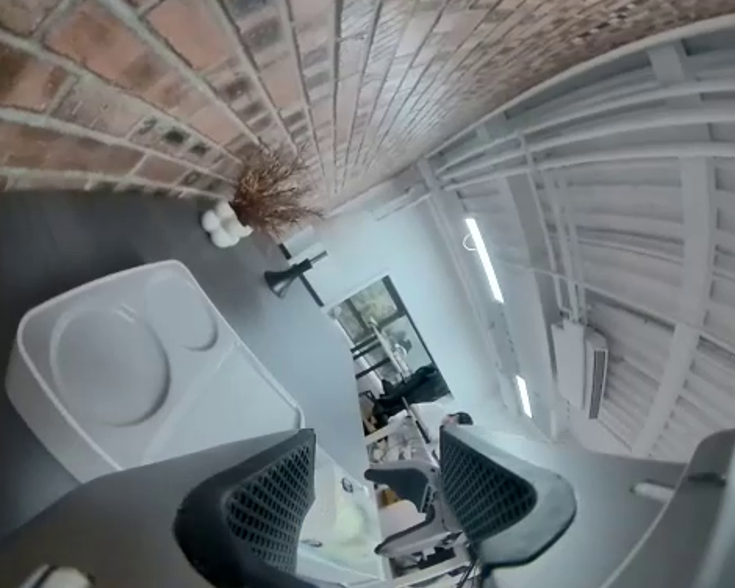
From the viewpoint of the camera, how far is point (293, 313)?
29.51 inches

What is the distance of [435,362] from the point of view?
13.985ft

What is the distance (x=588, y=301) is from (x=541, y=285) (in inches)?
21.37

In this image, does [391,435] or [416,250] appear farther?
[416,250]

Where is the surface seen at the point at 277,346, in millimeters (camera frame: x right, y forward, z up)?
(-214, 534, -123)

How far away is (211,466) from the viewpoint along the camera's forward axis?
6.0cm

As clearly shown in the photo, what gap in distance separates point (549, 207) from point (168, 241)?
2.625 meters

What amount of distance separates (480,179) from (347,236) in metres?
2.273

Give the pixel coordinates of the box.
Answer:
(119, 374)

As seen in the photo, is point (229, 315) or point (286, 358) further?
point (286, 358)

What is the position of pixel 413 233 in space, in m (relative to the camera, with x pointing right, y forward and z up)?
(0.735, 3.693, 0.970)

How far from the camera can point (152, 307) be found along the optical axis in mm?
168

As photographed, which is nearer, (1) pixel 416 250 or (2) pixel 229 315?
(2) pixel 229 315

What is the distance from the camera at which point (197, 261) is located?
402 millimetres

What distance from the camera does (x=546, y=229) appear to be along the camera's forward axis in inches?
72.20

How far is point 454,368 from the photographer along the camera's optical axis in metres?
4.304

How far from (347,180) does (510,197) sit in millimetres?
1620

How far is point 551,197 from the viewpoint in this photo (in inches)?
66.59
